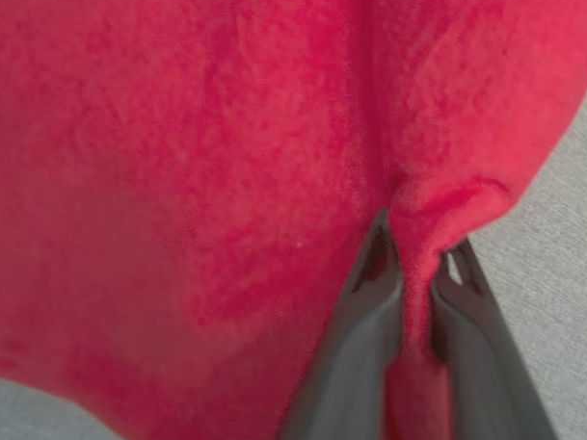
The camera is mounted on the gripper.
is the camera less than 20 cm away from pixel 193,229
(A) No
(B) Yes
B
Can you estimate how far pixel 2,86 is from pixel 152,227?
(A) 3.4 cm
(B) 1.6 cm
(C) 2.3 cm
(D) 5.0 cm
D
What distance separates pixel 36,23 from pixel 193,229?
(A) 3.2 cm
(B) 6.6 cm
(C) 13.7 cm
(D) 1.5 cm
B
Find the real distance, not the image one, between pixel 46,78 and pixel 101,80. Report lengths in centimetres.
1.3 cm
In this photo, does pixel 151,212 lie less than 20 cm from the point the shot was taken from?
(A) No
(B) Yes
B
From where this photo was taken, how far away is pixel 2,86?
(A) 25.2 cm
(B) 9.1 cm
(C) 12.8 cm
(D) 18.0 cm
C
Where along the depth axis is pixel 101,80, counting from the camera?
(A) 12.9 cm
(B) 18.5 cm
A
